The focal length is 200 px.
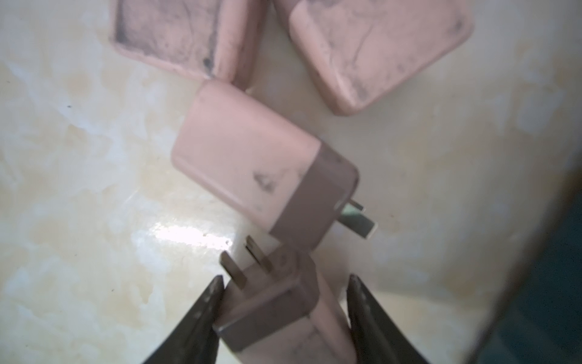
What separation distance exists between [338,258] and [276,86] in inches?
2.97

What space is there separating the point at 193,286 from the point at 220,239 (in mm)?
30

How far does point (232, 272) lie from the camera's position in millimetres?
87

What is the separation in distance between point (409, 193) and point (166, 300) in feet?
0.426

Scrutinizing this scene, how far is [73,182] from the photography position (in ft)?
0.318

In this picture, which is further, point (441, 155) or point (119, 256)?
point (119, 256)

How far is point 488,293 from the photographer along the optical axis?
9.4 centimetres

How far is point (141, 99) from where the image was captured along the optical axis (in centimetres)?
8.6

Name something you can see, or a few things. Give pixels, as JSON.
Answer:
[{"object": "dusty pink plastic plug", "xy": [276, 311]}]

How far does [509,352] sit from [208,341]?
12.6 cm

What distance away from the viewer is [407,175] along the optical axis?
85mm

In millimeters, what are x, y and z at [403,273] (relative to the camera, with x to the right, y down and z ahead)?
(54, 41, 95)

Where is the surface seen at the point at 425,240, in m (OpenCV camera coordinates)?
(0.062, 0.026, 0.090)

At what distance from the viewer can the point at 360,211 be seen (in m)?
0.087

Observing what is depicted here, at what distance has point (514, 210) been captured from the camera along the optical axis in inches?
3.33

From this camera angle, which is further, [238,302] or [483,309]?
[483,309]

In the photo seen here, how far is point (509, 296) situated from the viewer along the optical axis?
93mm
